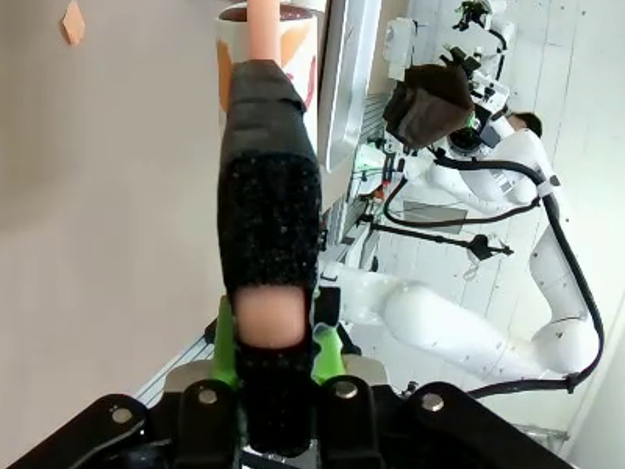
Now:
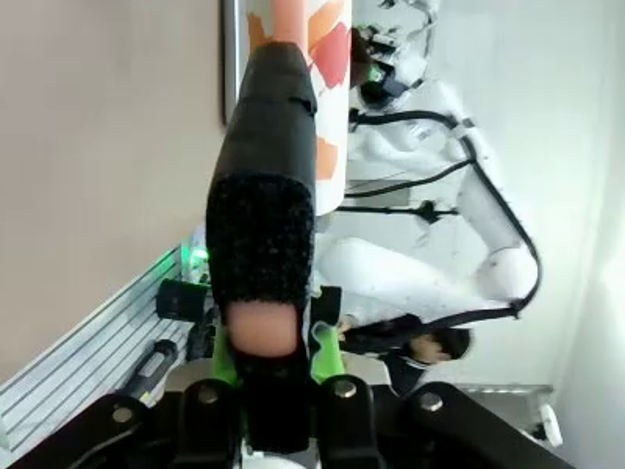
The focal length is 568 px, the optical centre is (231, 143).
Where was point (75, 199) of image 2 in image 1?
[160, 256]
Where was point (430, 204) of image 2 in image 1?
[484, 238]
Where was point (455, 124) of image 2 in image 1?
[542, 180]
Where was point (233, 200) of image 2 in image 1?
on the gripper
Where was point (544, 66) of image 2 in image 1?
[611, 111]
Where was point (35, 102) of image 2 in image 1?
[132, 149]
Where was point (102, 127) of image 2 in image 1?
[198, 172]
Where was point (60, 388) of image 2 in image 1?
hidden
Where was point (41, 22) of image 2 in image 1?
[150, 52]
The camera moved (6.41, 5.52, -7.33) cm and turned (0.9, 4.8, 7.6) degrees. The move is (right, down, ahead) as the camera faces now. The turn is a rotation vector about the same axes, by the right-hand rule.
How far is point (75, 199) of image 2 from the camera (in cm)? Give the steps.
Same point in image 1: (160, 256)
Lens distortion: small
Corrected for the turn = (160, 256) rotated by (-0.9, -4.8, -7.6) degrees = (127, 279)
Shift in y = 279 − 199 = 80 px
Pixels from centre = 279 − 143 = 136 px
Depth = (focal length × move down − pixels from centre × move ahead) ÷ shift = (568 × 5.52 − 136 × (-7.33)) ÷ 80 = (3135.36 − (-996.88)) ÷ 80 = 4132.24 ÷ 80 = 51.7 cm
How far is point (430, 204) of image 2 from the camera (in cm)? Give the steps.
Same point in image 1: (484, 238)
Lens distortion: too large to triangulate
Depth ≈ 265.3 cm
